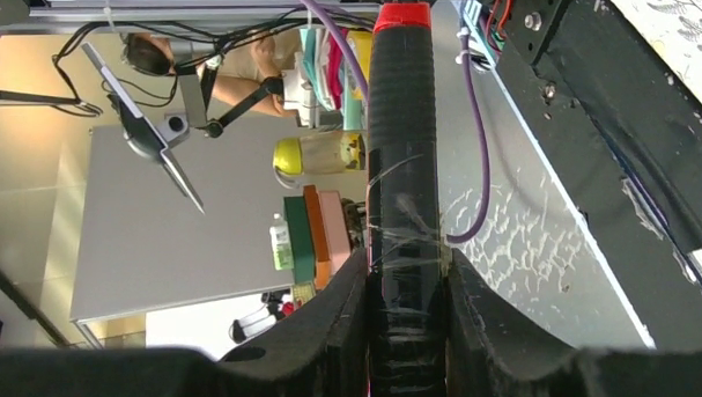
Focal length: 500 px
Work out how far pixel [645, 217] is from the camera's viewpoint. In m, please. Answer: approximately 0.287m
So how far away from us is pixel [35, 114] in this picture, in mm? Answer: approximately 2894mm
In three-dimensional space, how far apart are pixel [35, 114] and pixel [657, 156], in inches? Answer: approximately 127.8in
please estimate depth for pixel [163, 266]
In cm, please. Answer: approximately 222.4cm
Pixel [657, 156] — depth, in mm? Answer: approximately 277mm
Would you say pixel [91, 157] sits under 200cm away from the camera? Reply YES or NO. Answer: NO
